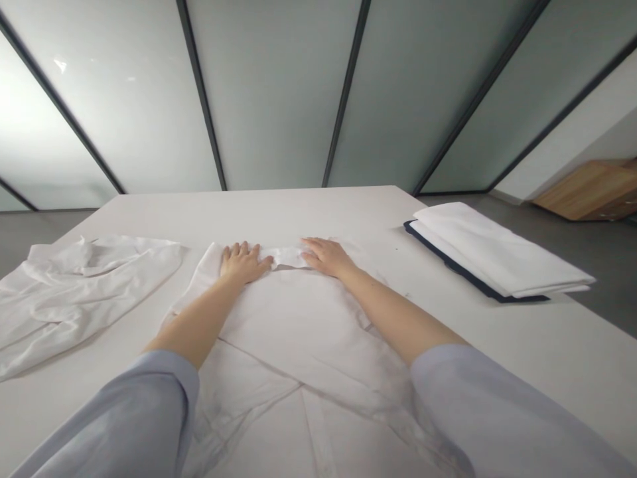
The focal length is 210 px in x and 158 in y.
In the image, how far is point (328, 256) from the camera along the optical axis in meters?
0.480

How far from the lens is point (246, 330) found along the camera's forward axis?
335 millimetres

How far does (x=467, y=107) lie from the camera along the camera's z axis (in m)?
1.853

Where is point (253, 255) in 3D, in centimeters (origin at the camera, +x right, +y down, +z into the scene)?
(-15.4, 5.3, 47.4)

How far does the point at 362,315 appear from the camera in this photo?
0.408 metres

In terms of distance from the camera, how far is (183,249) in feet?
1.619

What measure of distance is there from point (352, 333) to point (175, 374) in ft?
0.888

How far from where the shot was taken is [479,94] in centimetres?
179.1

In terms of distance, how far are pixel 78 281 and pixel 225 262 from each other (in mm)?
311

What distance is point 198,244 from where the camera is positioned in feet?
1.794

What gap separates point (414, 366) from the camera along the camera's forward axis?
300mm

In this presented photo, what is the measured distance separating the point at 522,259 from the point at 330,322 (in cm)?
41.2

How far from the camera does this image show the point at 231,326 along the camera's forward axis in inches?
13.32

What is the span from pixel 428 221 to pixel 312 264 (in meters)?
0.352

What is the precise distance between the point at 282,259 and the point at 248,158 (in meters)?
1.677

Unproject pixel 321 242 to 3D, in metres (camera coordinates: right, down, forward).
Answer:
(0.003, 0.012, 0.520)

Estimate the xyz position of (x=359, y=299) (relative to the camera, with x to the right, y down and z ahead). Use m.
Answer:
(0.073, 0.150, 0.415)

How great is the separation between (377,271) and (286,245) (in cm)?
22.3
